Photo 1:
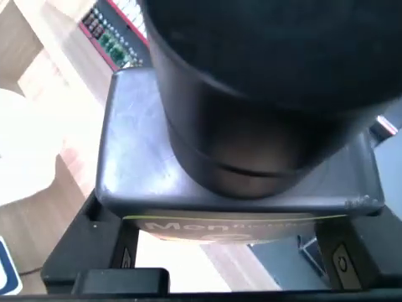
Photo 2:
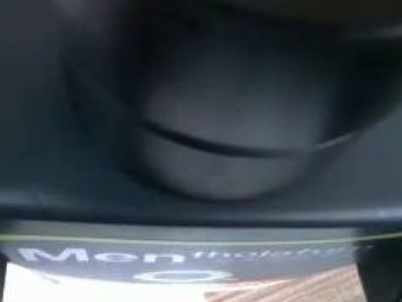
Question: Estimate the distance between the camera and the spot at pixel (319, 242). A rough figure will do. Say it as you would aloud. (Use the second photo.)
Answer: Nine centimetres.

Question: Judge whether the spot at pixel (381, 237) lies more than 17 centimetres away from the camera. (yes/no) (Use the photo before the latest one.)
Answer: No.

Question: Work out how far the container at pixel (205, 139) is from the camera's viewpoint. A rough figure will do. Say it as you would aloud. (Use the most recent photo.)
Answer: Five centimetres.

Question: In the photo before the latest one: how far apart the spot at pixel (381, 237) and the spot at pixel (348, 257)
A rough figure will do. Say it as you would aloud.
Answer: One centimetre.

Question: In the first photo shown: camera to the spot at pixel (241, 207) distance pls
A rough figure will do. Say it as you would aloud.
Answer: Seven centimetres.

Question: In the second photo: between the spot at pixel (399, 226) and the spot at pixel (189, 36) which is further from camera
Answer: The spot at pixel (399, 226).

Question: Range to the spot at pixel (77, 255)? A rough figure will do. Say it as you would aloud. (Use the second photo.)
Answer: Nine centimetres.

